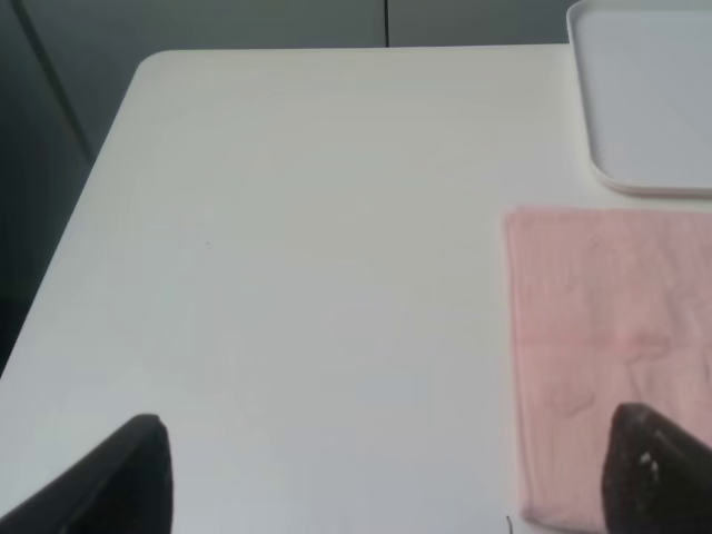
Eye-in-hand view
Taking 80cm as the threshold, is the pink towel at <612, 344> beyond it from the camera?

No.

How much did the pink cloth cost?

The photo cannot show that.

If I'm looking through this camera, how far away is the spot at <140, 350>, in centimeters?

46.1cm.

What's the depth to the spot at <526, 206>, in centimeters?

52.8cm.

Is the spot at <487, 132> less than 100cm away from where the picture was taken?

Yes.

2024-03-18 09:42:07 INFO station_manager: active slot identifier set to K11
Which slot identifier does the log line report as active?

Slot identifier K11.

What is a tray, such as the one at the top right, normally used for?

Holding or carrying items.

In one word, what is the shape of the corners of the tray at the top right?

Rounded

